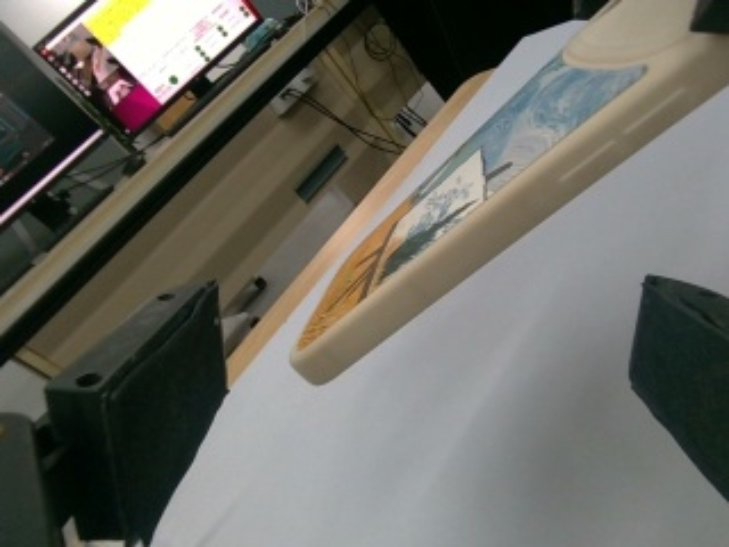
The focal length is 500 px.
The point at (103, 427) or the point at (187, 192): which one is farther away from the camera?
the point at (187, 192)

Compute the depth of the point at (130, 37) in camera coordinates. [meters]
1.55 m

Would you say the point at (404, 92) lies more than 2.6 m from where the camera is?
no

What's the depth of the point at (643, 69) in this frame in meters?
0.10 m

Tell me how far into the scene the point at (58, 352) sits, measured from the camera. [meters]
1.26 m

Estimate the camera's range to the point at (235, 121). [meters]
1.09 m

